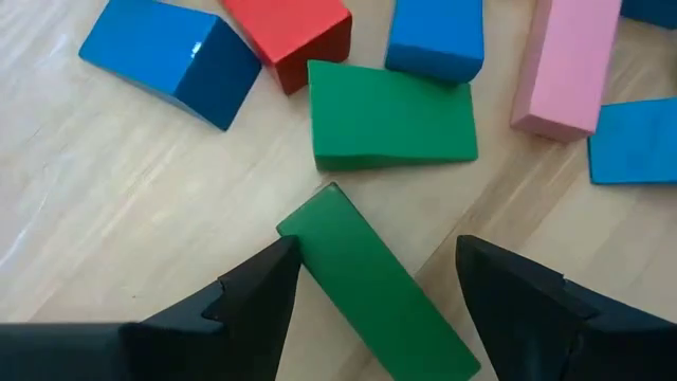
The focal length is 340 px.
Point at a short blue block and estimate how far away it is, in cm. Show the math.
Location: (633, 142)
Endpoints: (632, 102), (633, 183)
Span in pixels = √((633 - 632)² + (183 - 102)²) = 81 px
Physical span ≈ 2.9 cm
Depth = focal length · physical span / span in pixels = 340 · 2.9 / 81 = 12.2 cm
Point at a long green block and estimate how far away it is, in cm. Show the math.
Location: (409, 338)
Endpoints: (349, 321), (407, 274)
Span in pixels = √((407 - 349)² + (321 - 274)²) = 75 px
Physical span ≈ 2.2 cm
Depth = focal length · physical span / span in pixels = 340 · 2.2 / 75 = 10.0 cm
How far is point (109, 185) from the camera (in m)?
0.117
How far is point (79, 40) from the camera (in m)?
0.122
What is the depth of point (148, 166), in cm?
11.8
